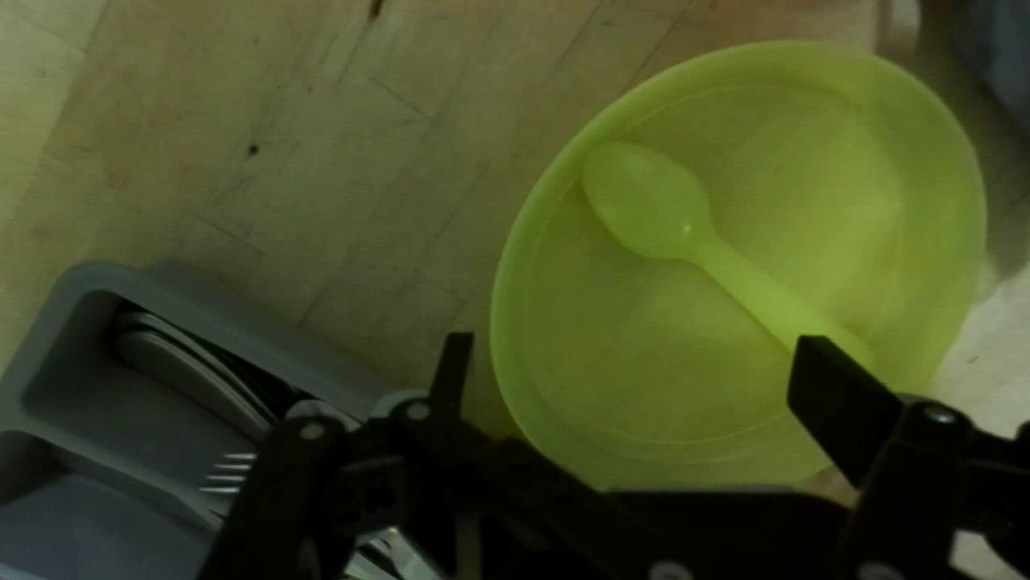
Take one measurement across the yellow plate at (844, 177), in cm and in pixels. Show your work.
Real span ≈ 19.3 cm
Edges: (497, 268), (984, 262)
Span in the image = sqrt((984 - 497)^2 + (268 - 262)^2) = 487 px
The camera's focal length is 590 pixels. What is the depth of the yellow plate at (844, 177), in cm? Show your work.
Distance = focal length * real span / span in the image = 590 * 19.3 / 487 = 23.4 cm
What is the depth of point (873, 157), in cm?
22.0
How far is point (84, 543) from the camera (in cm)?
21.5
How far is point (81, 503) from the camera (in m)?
0.22
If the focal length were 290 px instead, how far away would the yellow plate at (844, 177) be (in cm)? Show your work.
Distance = focal length * real span / span in the image = 290 * 19.3 / 487 = 11.5 cm
